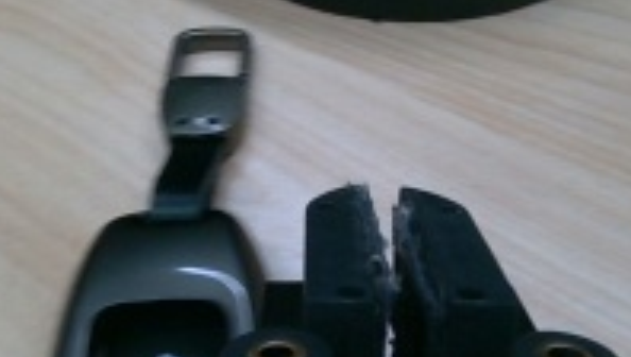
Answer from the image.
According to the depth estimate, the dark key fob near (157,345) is 12 cm from the camera.
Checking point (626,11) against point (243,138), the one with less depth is point (243,138).
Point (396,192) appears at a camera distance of 16 cm.
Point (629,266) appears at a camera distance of 14 cm.
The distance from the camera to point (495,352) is 7 cm.
